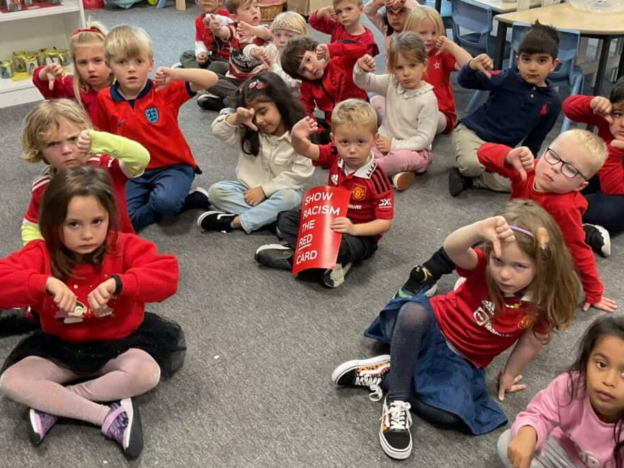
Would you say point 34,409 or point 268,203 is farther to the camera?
point 268,203

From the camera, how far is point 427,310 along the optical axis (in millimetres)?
1923

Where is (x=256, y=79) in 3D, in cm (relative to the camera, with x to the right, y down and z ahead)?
(-21, -60, 274)

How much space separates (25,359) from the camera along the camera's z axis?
1.95m

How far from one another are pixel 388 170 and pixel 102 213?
5.35 ft

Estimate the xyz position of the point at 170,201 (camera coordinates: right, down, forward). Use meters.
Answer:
(-0.57, -0.13, 2.84)

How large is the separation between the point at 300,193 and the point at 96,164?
2.89 feet

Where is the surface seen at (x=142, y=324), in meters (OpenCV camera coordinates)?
(-0.49, 0.26, 2.08)

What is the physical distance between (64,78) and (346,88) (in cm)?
133

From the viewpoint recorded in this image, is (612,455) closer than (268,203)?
Yes

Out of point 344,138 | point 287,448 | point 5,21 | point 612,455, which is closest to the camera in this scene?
point 612,455

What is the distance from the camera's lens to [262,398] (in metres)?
2.05

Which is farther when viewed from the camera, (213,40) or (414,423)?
(213,40)

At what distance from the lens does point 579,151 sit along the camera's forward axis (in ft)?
7.31

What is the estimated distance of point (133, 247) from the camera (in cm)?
193

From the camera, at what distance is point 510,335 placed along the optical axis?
6.30 feet

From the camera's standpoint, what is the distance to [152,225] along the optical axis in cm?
293

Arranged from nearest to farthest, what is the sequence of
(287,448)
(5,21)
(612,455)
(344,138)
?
(612,455)
(287,448)
(344,138)
(5,21)

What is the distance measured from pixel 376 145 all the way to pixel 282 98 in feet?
1.68

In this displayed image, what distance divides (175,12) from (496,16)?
312cm

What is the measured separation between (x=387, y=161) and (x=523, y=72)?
0.70m

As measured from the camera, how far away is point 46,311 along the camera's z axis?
1.90 m

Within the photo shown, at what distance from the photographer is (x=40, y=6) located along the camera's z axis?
13.6 ft
